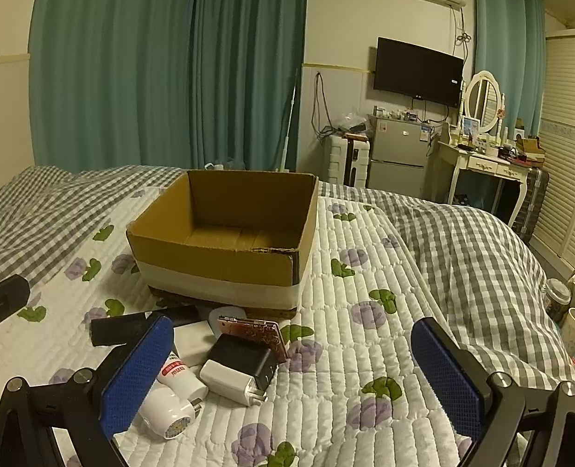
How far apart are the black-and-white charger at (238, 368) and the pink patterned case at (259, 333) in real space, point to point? approx. 0.042 metres
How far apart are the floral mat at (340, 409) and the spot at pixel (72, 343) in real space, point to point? approx. 0.312 metres
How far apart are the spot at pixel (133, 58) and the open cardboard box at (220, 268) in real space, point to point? approx. 1.603 metres
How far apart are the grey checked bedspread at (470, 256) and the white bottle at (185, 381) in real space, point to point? approx. 0.369 metres
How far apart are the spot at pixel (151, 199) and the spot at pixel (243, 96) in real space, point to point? approx. 1.837 metres
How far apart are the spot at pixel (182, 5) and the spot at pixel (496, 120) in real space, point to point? approx. 2.637 metres
